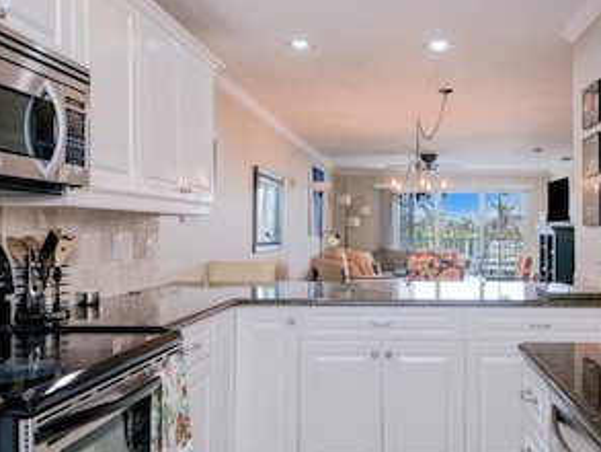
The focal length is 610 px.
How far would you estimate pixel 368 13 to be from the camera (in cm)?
324

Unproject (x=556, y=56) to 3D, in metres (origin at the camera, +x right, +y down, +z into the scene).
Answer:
(1.71, -1.12, 3.96)

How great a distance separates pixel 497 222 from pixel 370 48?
341 inches

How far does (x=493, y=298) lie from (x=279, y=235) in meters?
4.27

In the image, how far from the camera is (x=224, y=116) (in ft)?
16.2

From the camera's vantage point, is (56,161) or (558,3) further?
(558,3)

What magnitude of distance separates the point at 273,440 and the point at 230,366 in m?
0.43

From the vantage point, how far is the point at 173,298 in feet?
9.46

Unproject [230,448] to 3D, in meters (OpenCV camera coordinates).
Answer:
(-0.33, 1.08, 2.92)

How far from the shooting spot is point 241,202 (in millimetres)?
5505

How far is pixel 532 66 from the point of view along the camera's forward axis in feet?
13.9

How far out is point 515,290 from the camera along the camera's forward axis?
320 centimetres

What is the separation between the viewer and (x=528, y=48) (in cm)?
382

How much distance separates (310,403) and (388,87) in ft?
9.37

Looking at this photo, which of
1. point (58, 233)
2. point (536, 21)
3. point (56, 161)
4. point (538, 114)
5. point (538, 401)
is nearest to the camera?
point (538, 401)

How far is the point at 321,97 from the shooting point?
5.35 metres

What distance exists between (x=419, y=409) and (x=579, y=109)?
2009 millimetres

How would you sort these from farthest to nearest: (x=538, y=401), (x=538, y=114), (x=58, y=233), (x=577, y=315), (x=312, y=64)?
1. (x=538, y=114)
2. (x=312, y=64)
3. (x=577, y=315)
4. (x=58, y=233)
5. (x=538, y=401)

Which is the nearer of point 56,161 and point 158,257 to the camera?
point 56,161

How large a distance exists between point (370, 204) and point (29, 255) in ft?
32.8

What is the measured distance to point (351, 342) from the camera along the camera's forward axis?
9.62ft

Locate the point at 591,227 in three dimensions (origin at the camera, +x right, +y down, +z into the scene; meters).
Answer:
(1.65, 0.01, 3.33)

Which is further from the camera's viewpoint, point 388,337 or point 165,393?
point 388,337
